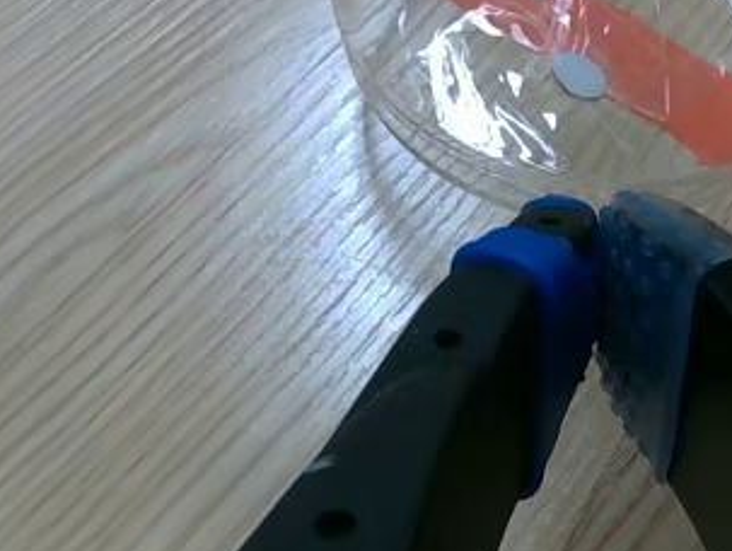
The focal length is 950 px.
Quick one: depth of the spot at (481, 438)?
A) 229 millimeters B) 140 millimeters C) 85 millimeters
C) 85 millimeters
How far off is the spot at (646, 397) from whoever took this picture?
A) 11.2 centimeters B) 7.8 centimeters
A) 11.2 centimeters
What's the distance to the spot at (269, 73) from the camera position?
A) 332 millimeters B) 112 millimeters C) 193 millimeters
C) 193 millimeters
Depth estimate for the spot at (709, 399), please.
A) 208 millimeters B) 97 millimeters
B) 97 millimeters
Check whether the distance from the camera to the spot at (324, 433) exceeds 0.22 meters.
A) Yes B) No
B) No
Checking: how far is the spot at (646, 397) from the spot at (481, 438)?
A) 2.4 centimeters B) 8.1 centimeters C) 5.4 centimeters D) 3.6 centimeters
D) 3.6 centimeters
